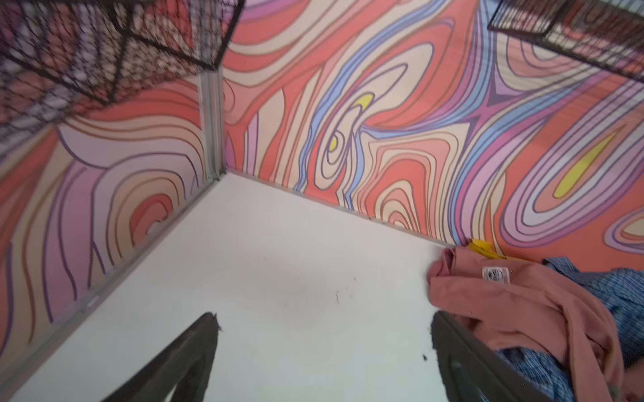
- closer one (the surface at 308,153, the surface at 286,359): the surface at 286,359
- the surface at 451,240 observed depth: 57.6cm
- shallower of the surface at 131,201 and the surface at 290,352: the surface at 290,352
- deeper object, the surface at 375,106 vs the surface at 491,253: the surface at 491,253
